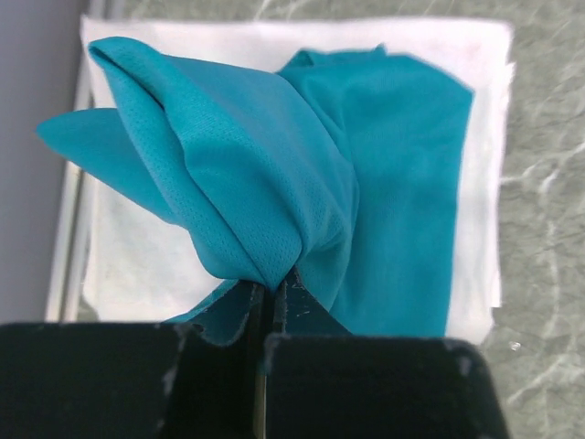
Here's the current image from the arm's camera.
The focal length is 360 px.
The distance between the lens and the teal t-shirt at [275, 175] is 114 millimetres.
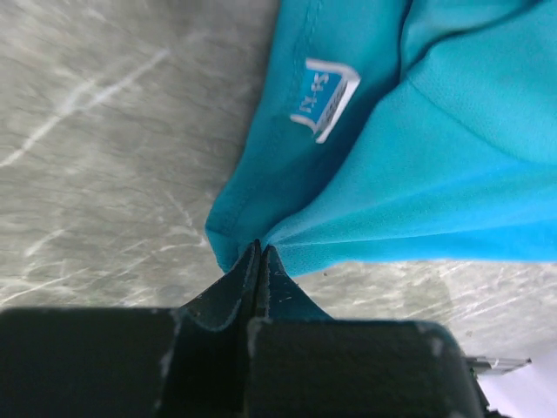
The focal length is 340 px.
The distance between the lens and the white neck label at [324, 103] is 126 millimetres.
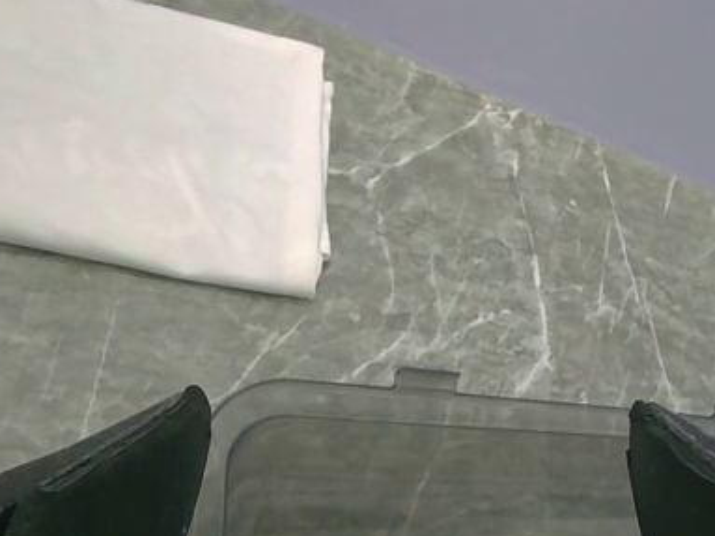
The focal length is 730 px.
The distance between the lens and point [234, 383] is 428 millimetres.
